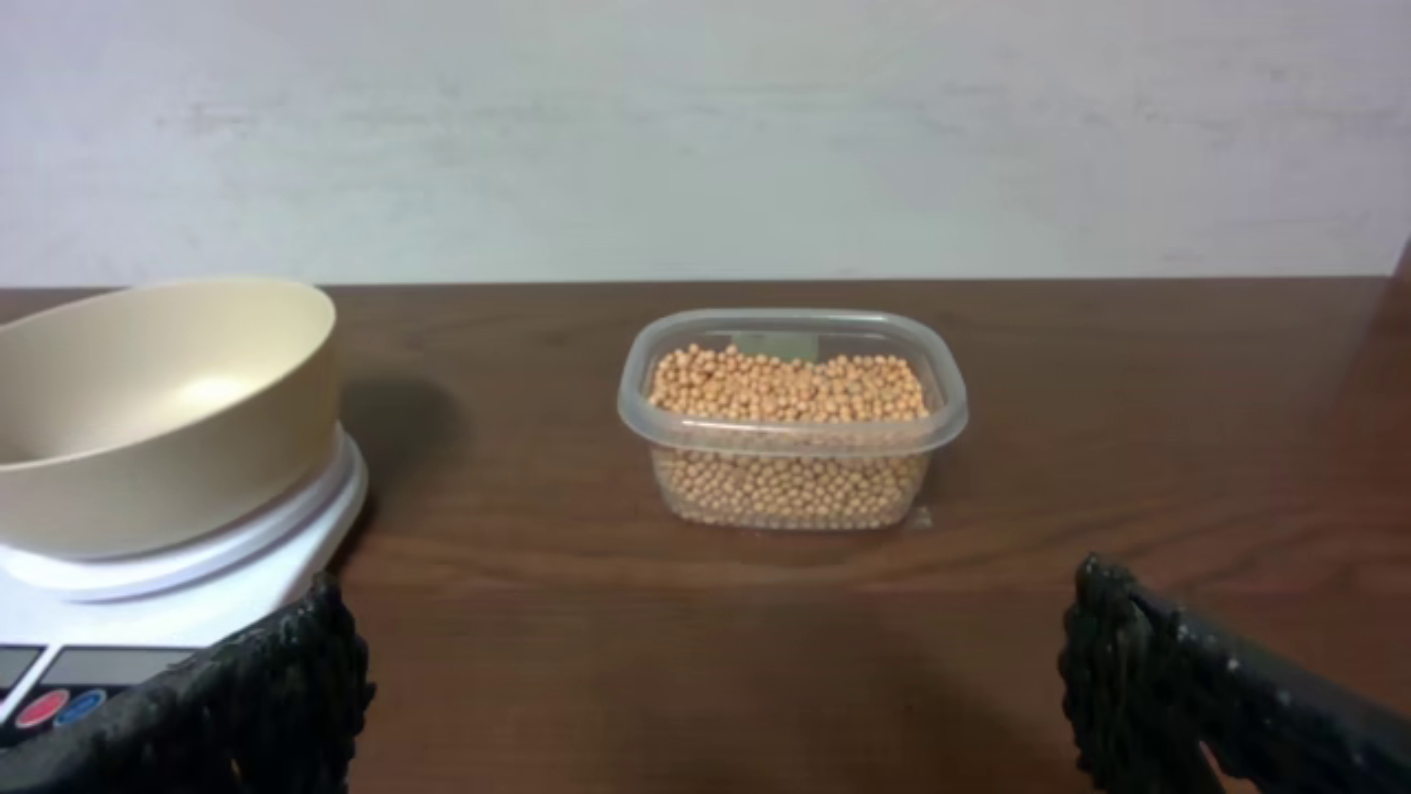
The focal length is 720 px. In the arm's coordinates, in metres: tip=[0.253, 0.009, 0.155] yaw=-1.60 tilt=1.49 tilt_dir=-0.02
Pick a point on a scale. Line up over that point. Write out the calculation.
Scale: pixel (104, 618)
Spot straight below the gripper: below the image
Gap right in the image: about -0.248 m
Gap up in the image: about 0.139 m
Image right, in the arm's axes = (cos(yaw), sin(yaw)) = (cos(-1.60), sin(-1.60)) = (-0.029, -1.000)
Image up, in the arm's axes = (-sin(yaw), cos(yaw)) = (1.000, -0.029)
Move = gap right * image right + gap up * image up = -0.248 * (-0.029, -1.000) + 0.139 * (1.000, -0.029) = (0.146, 0.244) m
Goal = tip + move = (0.253, 0.009) + (0.146, 0.244) = (0.399, 0.253) m
Length of the move = sqrt(0.146^2 + 0.244^2) = 0.284 m
Lined up before the move (within 0.02 m)? 0.284 >= 0.02, so no
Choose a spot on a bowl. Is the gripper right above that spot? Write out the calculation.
Bowl: pixel (168, 382)
Spot straight below the gripper: below the image
Gap right in the image: about -0.287 m
Gap up in the image: about 0.262 m
Image right, in the arm's axes = (cos(yaw), sin(yaw)) = (cos(-1.60), sin(-1.60)) = (-0.029, -1.000)
Image up, in the arm's axes = (-sin(yaw), cos(yaw)) = (1.000, -0.029)
Move = gap right * image right + gap up * image up = -0.287 * (-0.029, -1.000) + 0.262 * (1.000, -0.029) = (0.270, 0.279) m
Goal = tip + move = (0.253, 0.009) + (0.270, 0.279) = (0.523, 0.288) m
Length of the move = sqrt(0.270^2 + 0.279^2) = 0.388 m
Lined up (within 0.02 m)? 0.388 >= 0.02, so no
